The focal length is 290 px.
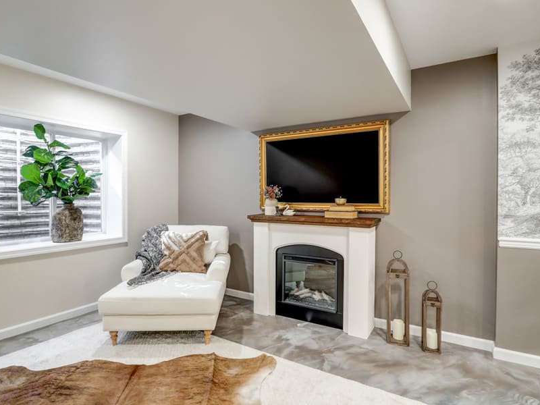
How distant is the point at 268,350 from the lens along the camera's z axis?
251 cm

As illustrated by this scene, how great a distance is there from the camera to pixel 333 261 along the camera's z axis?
3012 mm

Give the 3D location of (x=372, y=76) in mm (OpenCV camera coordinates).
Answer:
(679, -841, 1997)

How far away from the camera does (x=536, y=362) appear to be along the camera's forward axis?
7.68 feet

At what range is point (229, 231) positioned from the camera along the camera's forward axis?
3983 mm

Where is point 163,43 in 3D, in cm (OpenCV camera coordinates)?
(-57, -84, 154)

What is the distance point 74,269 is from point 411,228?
11.7 feet

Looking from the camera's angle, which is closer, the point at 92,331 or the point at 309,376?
the point at 309,376

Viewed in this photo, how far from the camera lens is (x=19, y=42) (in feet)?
4.89

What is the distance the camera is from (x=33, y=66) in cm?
268

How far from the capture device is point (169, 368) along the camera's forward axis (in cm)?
220

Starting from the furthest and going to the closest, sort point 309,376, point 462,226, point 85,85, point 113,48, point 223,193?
point 223,193, point 85,85, point 462,226, point 309,376, point 113,48

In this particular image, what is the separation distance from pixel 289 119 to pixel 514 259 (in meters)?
2.28

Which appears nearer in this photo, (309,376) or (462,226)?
(309,376)

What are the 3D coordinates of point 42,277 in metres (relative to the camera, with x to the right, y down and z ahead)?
(-2.32, 0.76, 2.89)

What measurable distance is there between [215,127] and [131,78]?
6.77 ft

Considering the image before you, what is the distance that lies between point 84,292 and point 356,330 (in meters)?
2.95

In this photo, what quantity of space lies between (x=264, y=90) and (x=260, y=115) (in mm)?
688

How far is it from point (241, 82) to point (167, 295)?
1.85 meters

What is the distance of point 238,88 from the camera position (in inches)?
87.2

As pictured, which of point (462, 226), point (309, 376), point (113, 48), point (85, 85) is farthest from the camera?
point (85, 85)

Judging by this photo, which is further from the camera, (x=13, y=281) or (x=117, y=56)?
(x=13, y=281)

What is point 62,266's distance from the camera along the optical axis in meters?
3.05
